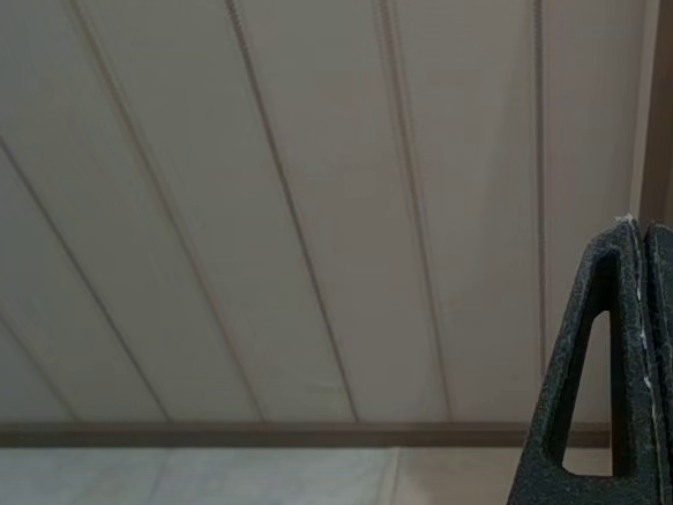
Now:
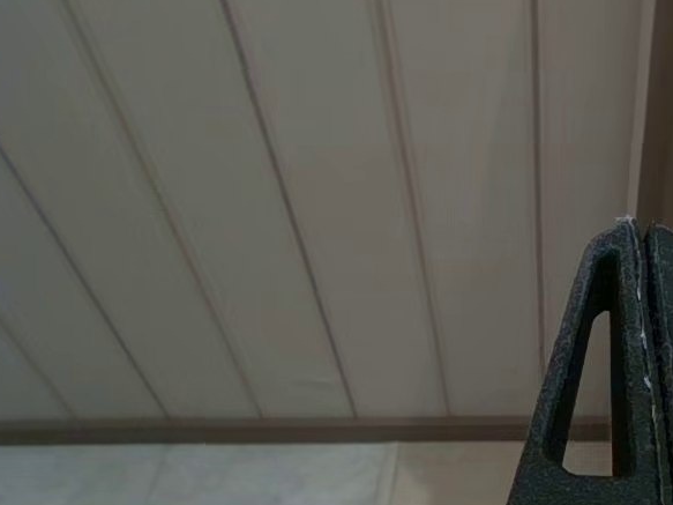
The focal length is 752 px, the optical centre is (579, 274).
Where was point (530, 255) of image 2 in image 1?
[532, 261]
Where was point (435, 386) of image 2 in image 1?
[437, 391]
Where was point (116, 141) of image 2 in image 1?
[122, 145]
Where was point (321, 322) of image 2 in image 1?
[324, 327]
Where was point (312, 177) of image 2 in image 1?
[316, 182]
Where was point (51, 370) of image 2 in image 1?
[54, 372]
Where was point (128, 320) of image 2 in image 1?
[132, 323]
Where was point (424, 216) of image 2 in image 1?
[427, 221]
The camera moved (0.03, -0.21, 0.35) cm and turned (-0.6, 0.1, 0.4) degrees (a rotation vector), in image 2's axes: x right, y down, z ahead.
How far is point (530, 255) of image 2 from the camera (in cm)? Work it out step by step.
Match in image 1: (532, 261)
Lens distortion: small
Without the rotation = (532, 261) rotated by (0.6, -0.1, -0.4) degrees = (531, 253)
Disparity in y = 253 - 255 = -2 px, too small to triangulate
Estimated depth ~ 70.7 cm
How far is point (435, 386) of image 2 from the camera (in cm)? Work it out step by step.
Match in image 1: (437, 391)
Lens distortion: small
Without the rotation = (437, 391) rotated by (0.6, -0.1, -0.4) degrees = (437, 384)
Disparity in x = 437 - 435 = 2 px, too small to triangulate
Estimated depth ~ 87.6 cm
